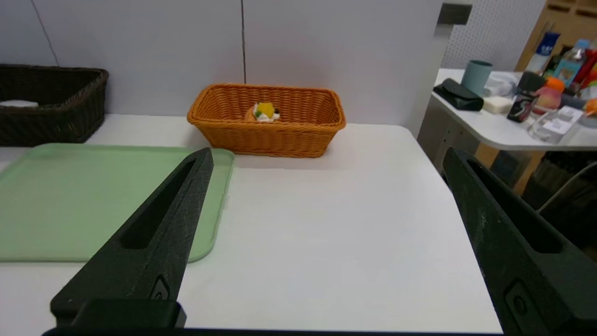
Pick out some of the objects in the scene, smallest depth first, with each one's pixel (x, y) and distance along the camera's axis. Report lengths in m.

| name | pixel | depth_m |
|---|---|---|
| green tray | [59, 202] | 0.466 |
| dark brown wicker basket | [71, 101] | 0.529 |
| yellow and white toy | [262, 112] | 0.619 |
| orange wicker basket | [310, 118] | 0.706 |
| grey-green cup | [476, 73] | 0.941 |
| clear plastic bottle | [571, 63] | 1.043 |

